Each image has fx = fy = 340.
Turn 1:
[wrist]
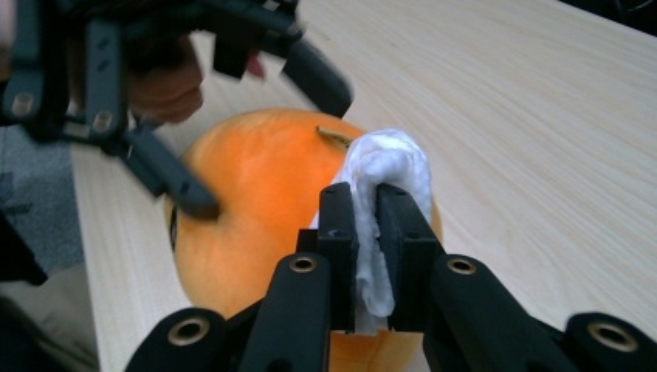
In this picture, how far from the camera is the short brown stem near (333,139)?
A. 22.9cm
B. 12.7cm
B
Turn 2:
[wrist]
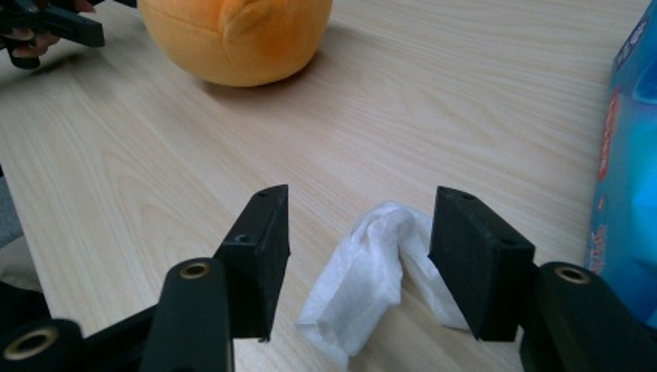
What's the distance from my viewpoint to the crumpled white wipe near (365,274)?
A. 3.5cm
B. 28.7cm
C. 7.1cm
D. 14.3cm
D
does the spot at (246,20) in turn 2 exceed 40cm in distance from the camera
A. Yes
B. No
B
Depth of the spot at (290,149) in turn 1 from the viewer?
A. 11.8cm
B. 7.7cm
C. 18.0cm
A
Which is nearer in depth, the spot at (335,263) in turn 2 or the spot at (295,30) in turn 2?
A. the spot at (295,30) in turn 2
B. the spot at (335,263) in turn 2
B
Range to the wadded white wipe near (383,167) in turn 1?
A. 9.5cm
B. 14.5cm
A
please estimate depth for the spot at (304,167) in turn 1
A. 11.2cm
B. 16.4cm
A
